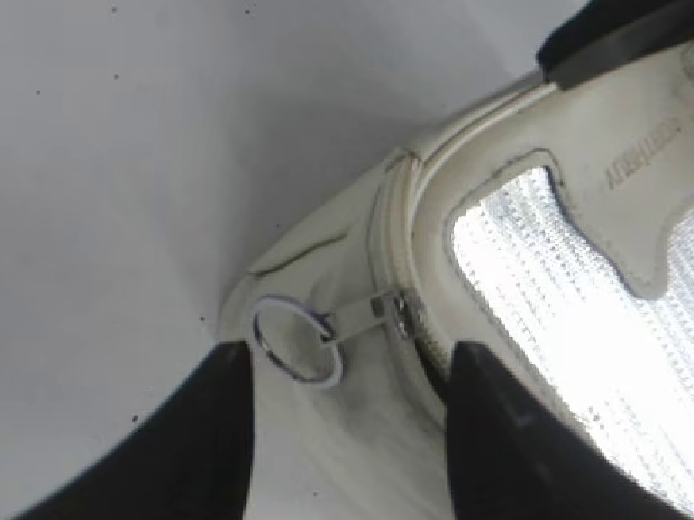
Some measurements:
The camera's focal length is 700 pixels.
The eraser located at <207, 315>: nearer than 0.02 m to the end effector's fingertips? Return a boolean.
no eraser in view
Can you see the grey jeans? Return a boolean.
false
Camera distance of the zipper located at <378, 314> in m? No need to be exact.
0.16
